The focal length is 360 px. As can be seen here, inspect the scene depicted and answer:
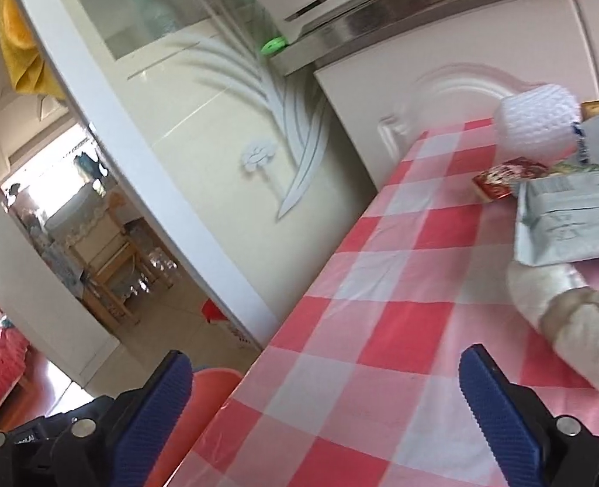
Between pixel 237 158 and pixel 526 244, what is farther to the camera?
pixel 237 158

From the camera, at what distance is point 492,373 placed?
8.5cm

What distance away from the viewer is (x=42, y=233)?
6.446ft

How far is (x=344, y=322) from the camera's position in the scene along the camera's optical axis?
0.889 ft

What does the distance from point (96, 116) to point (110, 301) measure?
2.148m

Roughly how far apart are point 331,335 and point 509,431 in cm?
20.0

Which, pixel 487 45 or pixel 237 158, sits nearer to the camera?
pixel 487 45

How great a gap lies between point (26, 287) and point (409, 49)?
7.667ft

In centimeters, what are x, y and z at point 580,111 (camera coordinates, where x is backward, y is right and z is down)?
(-20.0, 21.4, -10.5)

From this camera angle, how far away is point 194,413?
0.442 m

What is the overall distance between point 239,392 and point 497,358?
198 mm

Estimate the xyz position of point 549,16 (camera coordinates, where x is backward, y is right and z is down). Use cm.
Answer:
(-26.5, 27.1, -25.9)

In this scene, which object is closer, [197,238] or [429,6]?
[429,6]

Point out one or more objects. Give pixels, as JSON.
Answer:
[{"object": "white foam net", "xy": [535, 117]}, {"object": "red wrapper", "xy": [505, 176]}, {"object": "glass-panelled partition", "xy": [189, 106]}]

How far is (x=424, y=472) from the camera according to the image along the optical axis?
145 mm

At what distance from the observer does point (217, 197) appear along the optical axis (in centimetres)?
52.3

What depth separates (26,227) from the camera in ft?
6.626

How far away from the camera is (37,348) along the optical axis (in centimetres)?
185.5
